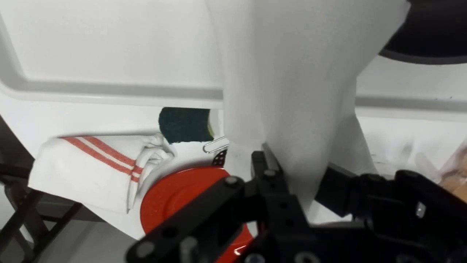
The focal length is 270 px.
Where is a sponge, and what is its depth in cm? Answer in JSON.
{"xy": [184, 124], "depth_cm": 35.4}
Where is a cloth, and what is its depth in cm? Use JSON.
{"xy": [91, 170], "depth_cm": 37.9}
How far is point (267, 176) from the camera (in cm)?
12.1
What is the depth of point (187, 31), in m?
0.296
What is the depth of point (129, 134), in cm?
37.6
